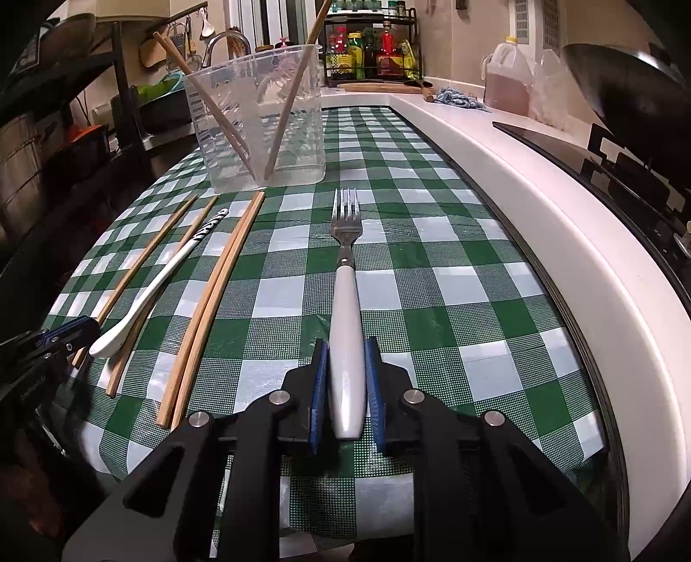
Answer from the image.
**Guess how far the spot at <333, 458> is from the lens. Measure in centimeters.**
9.4 centimeters.

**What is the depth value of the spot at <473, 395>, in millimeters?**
109 millimeters.

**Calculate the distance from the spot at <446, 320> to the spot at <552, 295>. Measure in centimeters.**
8.5 centimeters.

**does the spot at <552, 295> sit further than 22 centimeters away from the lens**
No.

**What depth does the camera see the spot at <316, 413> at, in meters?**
0.076 meters.

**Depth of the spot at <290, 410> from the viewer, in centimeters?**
7.5 centimeters.

